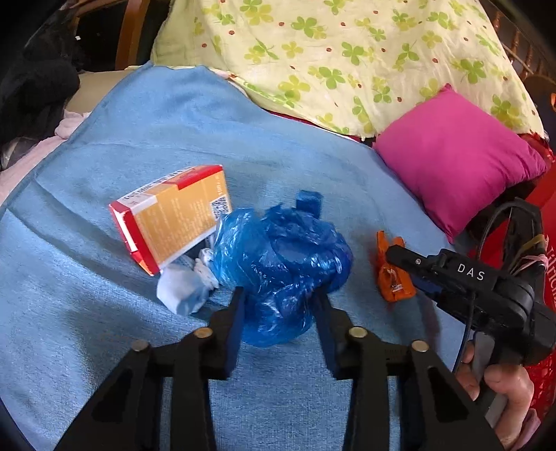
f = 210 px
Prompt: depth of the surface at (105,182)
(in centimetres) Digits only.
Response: 17.1

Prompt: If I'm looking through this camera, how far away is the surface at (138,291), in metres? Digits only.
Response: 0.123

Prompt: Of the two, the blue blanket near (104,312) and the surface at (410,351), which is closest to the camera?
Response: surface at (410,351)

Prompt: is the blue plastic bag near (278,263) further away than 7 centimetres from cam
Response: yes

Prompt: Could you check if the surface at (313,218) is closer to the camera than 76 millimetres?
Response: no

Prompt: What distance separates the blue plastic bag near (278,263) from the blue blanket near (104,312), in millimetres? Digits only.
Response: 123

